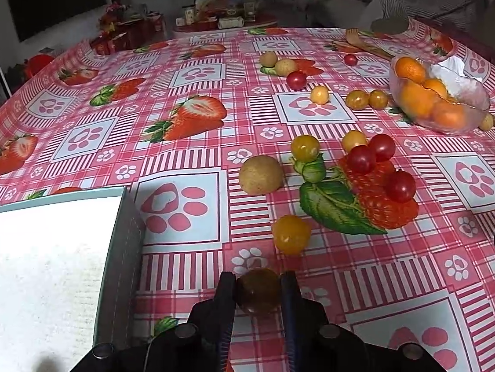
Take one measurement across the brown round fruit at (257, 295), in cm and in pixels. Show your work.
Real size: about 2.0 cm
Edges: (257, 268), (257, 314)
Apparent size = 314 - 268 = 46 px
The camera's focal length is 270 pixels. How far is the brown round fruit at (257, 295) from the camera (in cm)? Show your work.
Distance = focal length * real size / apparent size = 270 * 2.0 / 46 = 11.7 cm
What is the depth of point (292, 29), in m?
0.493
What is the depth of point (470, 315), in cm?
11.3
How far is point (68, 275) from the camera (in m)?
0.137
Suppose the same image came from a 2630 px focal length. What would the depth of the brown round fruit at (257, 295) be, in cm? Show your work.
Distance = focal length * real size / apparent size = 2630 * 2.0 / 46 = 114.3 cm
